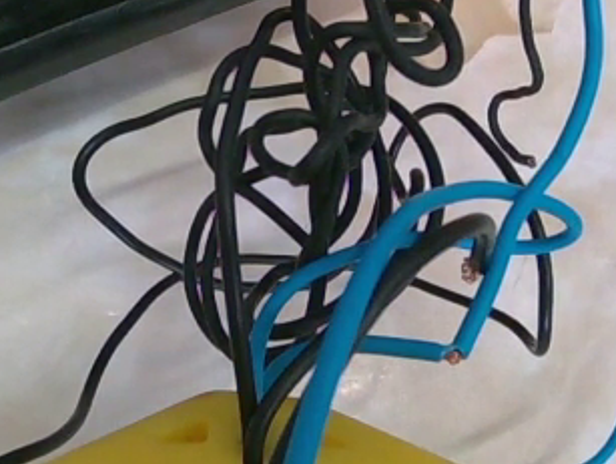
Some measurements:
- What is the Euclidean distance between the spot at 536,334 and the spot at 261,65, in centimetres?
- About 7.8 cm.
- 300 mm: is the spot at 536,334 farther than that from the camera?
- no
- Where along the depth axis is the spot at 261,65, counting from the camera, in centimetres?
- I'd estimate 16.3 cm.
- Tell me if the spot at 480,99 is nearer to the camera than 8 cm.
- no
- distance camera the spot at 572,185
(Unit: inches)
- It's roughly 7.0 in from the lens.
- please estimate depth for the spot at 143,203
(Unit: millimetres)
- 148 mm.
